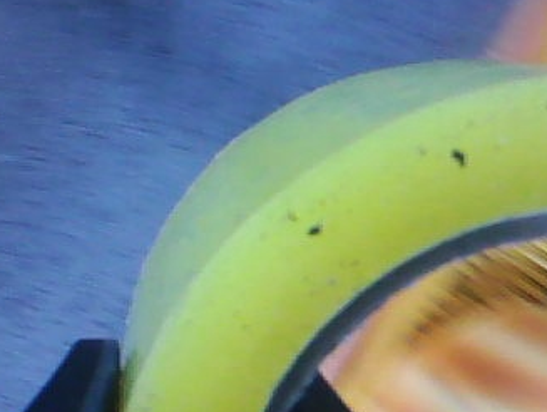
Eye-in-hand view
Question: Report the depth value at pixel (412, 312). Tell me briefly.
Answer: Roughly 262 millimetres from the viewpoint.

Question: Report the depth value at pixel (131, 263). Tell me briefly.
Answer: Roughly 280 millimetres from the viewpoint.

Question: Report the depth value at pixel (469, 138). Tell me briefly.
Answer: Roughly 88 millimetres from the viewpoint.

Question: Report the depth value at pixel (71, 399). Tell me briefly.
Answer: Roughly 91 millimetres from the viewpoint.

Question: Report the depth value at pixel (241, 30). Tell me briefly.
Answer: Roughly 291 millimetres from the viewpoint.

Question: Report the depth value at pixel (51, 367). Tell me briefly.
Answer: Roughly 273 millimetres from the viewpoint.

